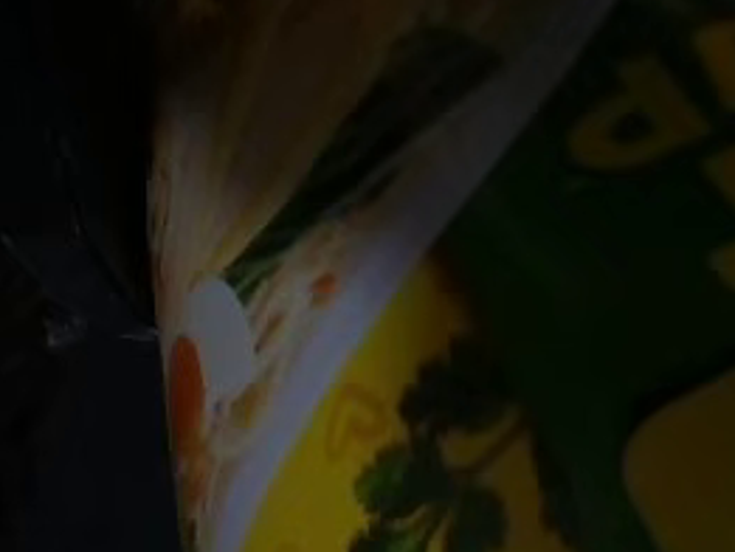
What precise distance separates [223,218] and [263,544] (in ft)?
0.073

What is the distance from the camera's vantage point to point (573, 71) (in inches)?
2.55

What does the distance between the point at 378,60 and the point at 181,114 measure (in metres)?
0.018

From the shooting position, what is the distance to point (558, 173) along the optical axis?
0.062 meters

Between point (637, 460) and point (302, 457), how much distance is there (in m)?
0.018

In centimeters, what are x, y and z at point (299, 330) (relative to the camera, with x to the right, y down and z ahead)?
(-0.4, 0.3, 6.5)

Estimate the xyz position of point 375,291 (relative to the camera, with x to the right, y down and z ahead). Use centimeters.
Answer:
(0.0, 0.1, 6.3)

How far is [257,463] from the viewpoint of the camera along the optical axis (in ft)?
0.211

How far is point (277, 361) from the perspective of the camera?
6.5 centimetres

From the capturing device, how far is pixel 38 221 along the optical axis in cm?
8.2

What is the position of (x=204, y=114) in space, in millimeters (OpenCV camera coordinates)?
(-11, -11, 80)

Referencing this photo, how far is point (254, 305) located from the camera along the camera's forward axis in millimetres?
68

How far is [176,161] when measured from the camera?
8.1cm

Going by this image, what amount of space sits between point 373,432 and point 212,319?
0.016 metres

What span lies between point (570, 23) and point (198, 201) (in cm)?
2.7

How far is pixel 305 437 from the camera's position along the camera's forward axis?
0.204 ft

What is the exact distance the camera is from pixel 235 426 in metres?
0.067
